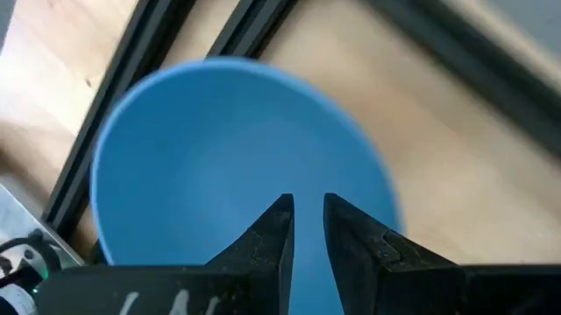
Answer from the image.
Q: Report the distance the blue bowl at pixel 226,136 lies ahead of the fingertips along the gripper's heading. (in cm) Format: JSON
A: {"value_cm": 6.8}
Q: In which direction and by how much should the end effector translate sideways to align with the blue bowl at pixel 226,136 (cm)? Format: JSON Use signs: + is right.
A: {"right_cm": -4.4}
